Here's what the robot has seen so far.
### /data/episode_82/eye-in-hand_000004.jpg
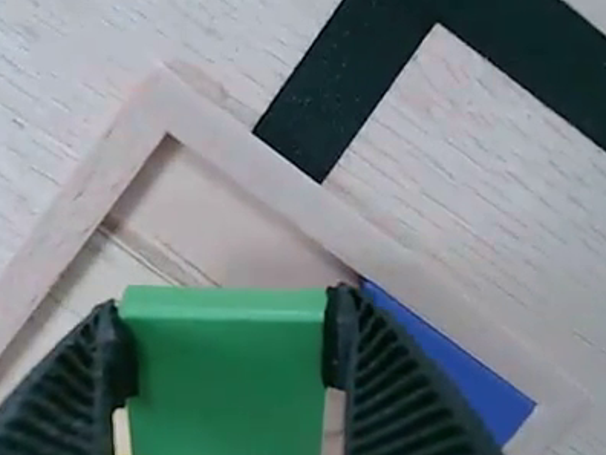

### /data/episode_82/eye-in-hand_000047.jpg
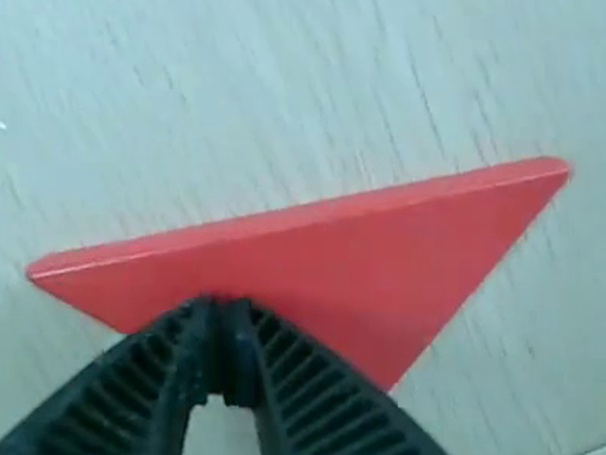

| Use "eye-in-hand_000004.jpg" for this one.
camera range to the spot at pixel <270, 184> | 5.7 inches |
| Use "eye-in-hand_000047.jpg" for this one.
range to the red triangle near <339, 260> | 5.1 inches |
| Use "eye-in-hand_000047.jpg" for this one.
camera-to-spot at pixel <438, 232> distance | 5.0 inches |
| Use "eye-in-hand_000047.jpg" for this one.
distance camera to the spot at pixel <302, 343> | 4.4 inches |
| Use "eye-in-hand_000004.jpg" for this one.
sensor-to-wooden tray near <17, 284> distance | 5.7 inches |
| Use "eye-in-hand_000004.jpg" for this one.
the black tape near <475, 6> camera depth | 5.9 inches |
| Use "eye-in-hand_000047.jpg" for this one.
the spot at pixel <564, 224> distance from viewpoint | 5.3 inches |
